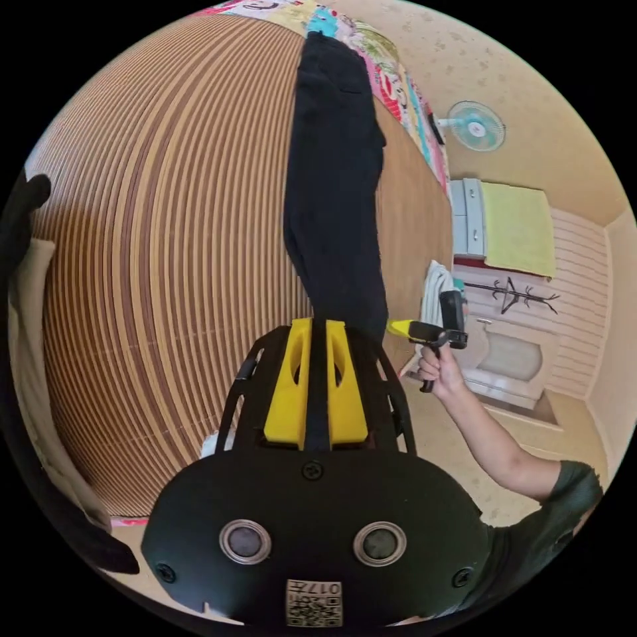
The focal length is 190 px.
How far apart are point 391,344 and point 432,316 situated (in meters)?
0.33

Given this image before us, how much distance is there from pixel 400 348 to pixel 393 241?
37.0cm

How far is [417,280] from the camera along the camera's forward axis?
0.70 metres

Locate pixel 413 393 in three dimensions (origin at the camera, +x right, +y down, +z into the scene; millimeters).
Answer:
(1237, 896, 2239)

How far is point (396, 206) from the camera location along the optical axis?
1.557 ft

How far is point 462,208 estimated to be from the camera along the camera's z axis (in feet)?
5.43

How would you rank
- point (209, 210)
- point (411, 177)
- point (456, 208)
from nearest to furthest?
point (209, 210) < point (411, 177) < point (456, 208)

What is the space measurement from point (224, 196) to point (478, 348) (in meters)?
3.49

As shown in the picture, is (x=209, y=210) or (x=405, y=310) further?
(x=405, y=310)

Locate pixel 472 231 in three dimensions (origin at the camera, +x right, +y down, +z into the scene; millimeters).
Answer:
(1852, -1160, 1655)

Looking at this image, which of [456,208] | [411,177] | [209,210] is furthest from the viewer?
[456,208]

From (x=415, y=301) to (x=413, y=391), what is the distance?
2060 mm

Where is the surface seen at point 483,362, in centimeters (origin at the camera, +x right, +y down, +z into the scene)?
(266.9, 59.6, 235.1)

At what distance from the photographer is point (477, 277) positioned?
2.07 meters

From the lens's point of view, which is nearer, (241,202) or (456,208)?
(241,202)

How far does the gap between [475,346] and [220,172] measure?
11.479 ft

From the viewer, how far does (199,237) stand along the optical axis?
0.535ft

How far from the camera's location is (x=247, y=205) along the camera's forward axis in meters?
0.20

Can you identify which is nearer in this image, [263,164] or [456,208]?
[263,164]

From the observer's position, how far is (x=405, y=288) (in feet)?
2.02

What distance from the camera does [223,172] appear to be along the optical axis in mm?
157

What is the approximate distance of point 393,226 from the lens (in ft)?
1.58

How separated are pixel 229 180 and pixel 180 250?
0.10 m
